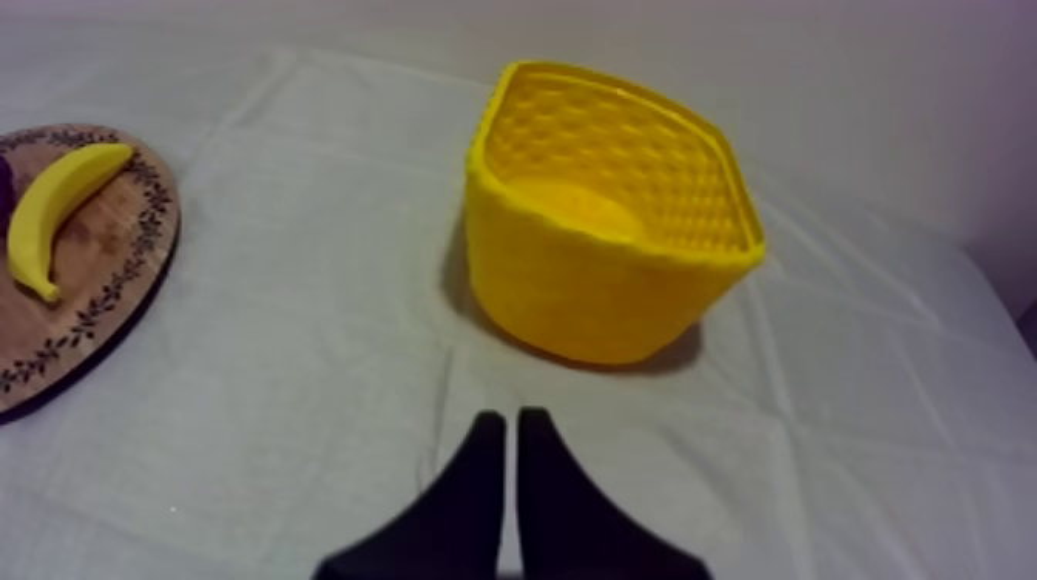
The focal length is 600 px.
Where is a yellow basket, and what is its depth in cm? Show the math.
Position in the image: (577, 270)
Edges: (468, 172), (743, 275)
Span in pixels = √((743 - 468)² + (275 - 172)²) = 294 px
Physical span ≈ 15.7 cm
Depth = focal length × physical span / span in pixels = 600 × 15.7 / 294 = 32.0 cm
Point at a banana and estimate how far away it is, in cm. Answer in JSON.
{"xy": [81, 171], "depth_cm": 32.4}
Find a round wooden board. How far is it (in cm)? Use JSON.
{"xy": [116, 236], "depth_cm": 32.4}
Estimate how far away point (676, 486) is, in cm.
32.1
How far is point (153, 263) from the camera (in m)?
0.313
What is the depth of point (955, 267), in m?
0.660
